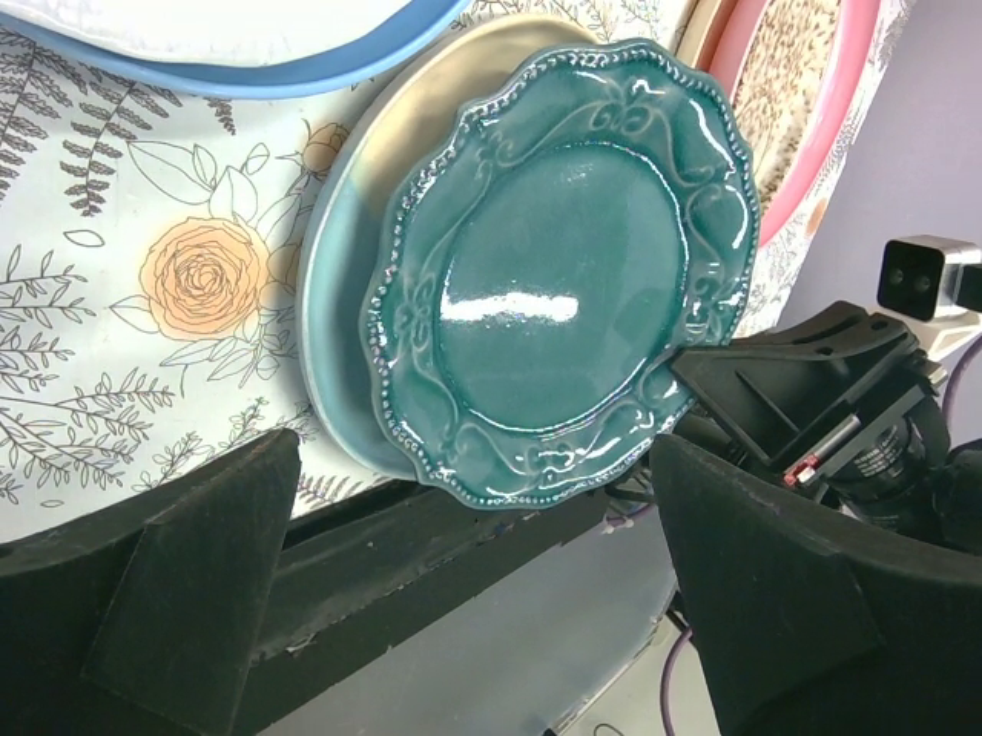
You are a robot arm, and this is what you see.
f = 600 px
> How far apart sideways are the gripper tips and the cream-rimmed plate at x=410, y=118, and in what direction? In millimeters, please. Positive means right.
-23
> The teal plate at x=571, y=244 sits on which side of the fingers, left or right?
right
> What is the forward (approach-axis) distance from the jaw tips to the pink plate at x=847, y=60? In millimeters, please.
332
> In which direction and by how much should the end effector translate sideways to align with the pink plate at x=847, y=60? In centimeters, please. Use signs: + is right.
+24.4
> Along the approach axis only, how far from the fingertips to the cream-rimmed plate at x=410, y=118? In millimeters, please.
115
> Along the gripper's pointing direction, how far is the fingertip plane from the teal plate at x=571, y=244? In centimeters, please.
12.8
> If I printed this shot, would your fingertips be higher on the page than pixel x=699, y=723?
yes
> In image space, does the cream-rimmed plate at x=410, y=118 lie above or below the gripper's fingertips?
above
